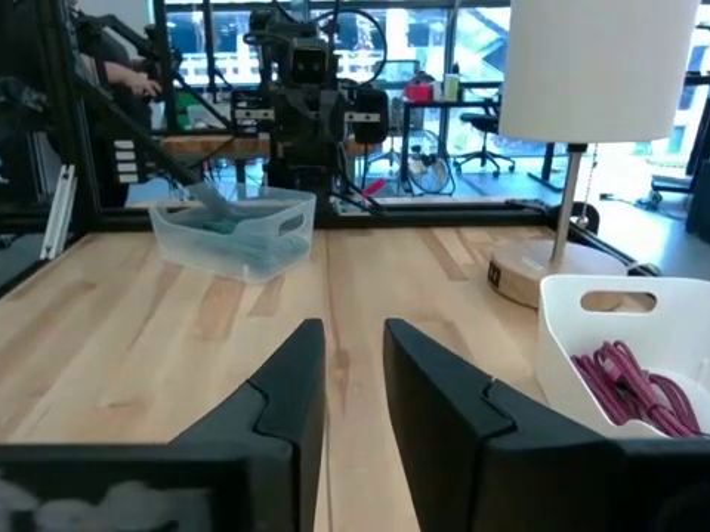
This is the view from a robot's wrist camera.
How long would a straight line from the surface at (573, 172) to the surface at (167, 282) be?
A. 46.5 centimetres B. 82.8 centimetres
A.
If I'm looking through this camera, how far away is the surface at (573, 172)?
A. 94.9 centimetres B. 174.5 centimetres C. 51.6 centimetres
C.
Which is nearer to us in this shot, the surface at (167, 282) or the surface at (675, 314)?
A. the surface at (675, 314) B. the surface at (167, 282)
A.
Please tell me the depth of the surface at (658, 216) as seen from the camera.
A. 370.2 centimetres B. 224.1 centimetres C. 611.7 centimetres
A.
